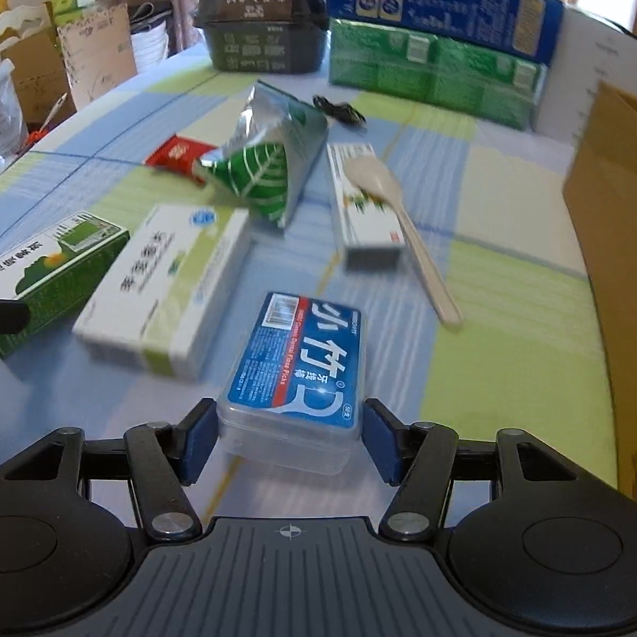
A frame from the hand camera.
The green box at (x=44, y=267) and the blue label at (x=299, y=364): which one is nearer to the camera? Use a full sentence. In this photo, of the green box at (x=44, y=267) and the blue label at (x=299, y=364), the one closer to the camera is the blue label.
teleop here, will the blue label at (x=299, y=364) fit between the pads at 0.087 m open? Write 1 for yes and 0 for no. 1
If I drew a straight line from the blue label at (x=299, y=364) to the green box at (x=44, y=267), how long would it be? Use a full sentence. The 3D distance between the blue label at (x=299, y=364) and the green box at (x=44, y=267) comes to 167 mm.
